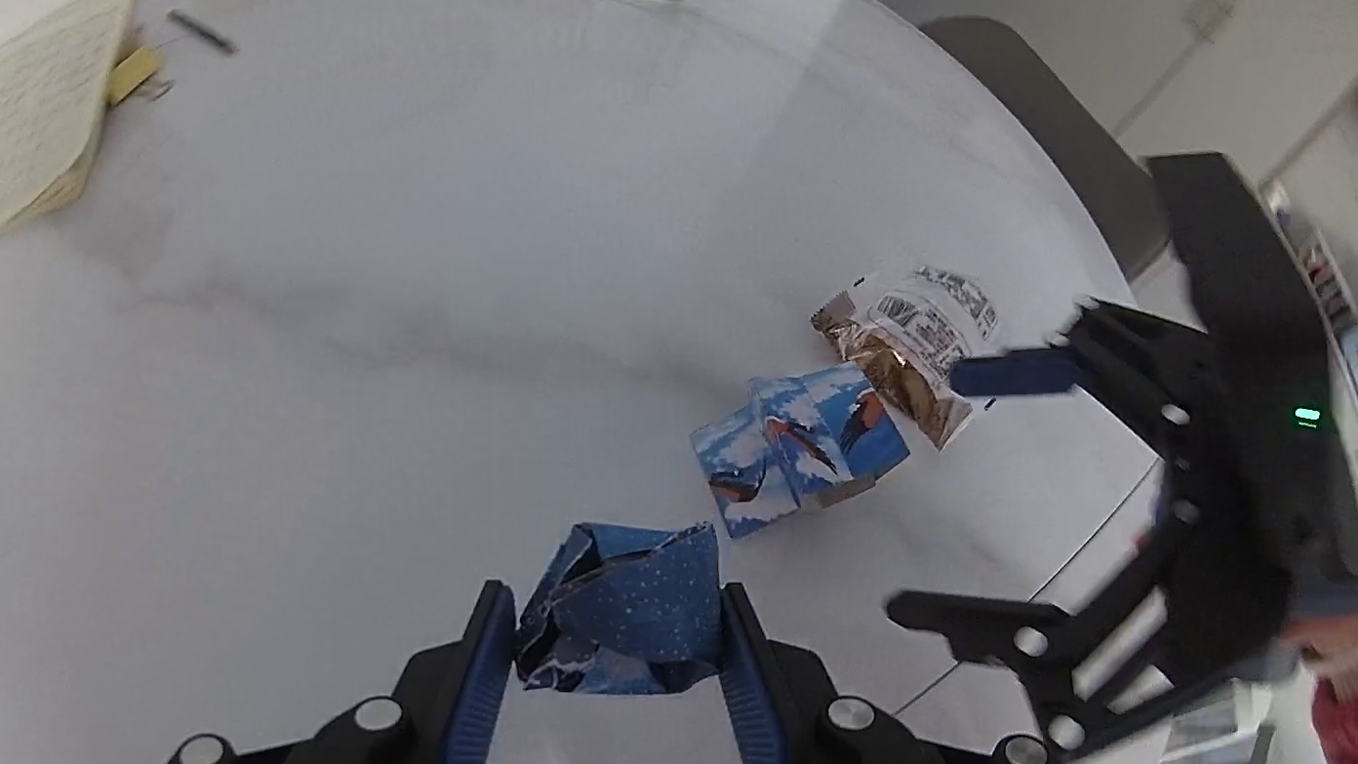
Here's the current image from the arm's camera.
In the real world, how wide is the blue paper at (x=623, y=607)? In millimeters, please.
35

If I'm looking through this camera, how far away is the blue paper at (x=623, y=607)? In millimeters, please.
97

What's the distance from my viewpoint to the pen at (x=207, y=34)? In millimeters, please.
286

